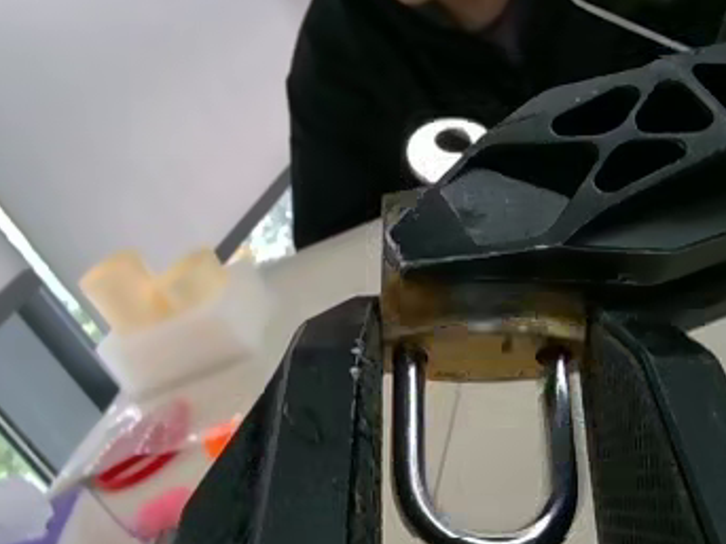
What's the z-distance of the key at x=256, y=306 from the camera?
This photo doesn't show any key.
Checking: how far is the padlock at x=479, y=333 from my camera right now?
That's 9.8 cm.
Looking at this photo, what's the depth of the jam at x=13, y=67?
I don't see the jam anywhere in the frame.
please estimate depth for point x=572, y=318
The depth is 9.8 cm.
